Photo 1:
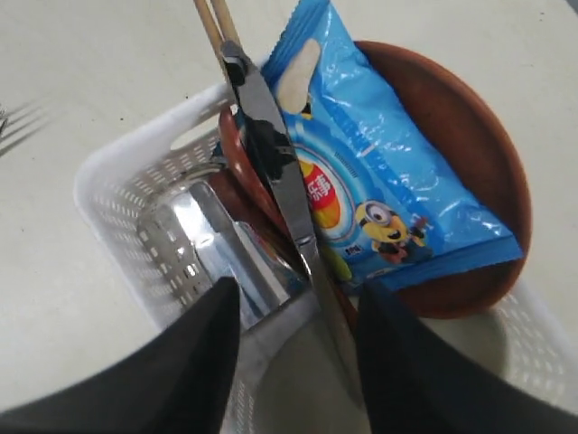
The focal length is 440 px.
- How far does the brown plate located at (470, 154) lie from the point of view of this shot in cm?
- 17.4 centimeters
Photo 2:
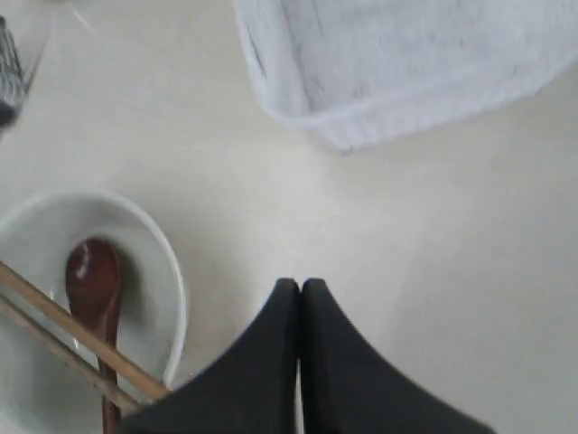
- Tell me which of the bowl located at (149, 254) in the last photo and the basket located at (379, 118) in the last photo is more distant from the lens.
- the bowl
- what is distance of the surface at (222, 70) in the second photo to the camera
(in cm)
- 27.9 centimeters
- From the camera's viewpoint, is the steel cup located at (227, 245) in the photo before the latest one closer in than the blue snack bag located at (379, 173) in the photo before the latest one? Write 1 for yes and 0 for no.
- 0
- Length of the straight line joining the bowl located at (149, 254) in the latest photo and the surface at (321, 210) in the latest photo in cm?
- 10.6 centimeters
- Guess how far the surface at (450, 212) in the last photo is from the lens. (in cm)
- 24.0 centimeters
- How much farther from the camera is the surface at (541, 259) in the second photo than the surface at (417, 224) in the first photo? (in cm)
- 4.3 centimeters
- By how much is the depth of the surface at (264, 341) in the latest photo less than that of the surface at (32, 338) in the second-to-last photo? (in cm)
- 17.4 centimeters
